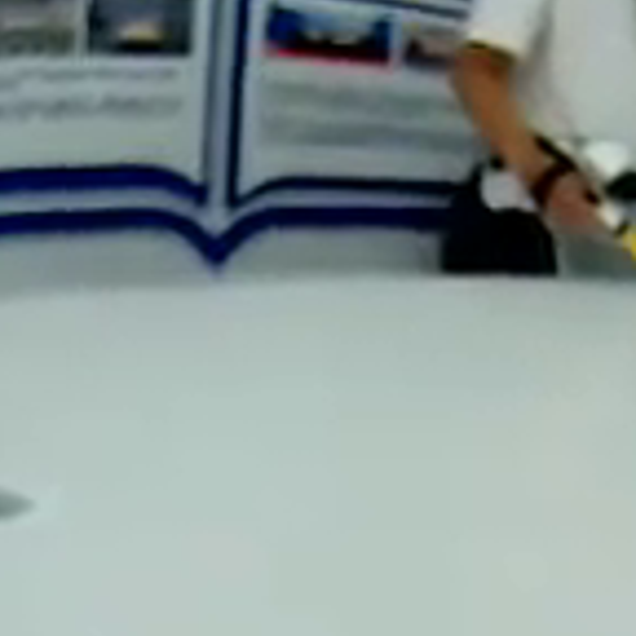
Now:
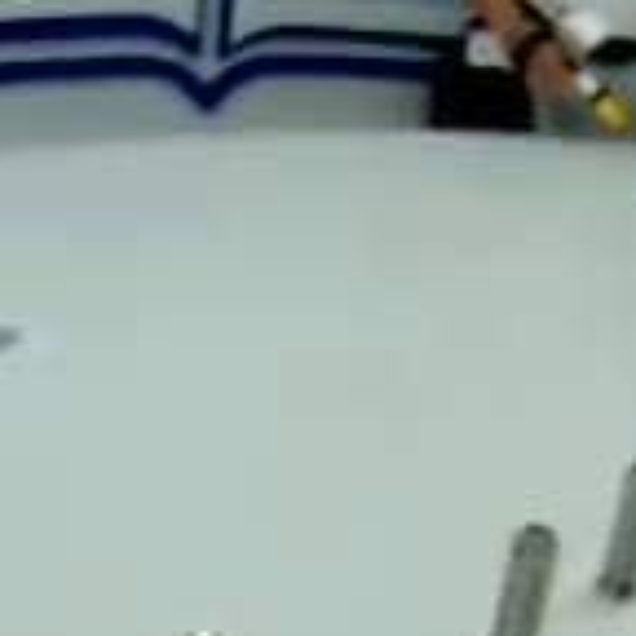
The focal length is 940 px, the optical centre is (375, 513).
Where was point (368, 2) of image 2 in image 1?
[374, 150]
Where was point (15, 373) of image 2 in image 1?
[21, 545]
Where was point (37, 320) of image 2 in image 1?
[46, 485]
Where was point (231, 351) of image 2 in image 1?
[269, 523]
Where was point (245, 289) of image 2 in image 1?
[278, 450]
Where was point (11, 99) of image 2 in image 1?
[17, 251]
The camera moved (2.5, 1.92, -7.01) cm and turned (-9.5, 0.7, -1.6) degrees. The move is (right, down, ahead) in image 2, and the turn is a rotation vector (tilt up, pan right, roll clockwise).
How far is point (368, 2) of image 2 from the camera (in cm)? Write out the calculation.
Same point in image 1: (374, 150)
Lens distortion: too large to triangulate
Depth ≈ 226.8 cm
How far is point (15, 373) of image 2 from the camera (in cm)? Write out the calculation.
Same point in image 1: (21, 545)
Lens distortion: too large to triangulate
Depth ≈ 47.3 cm
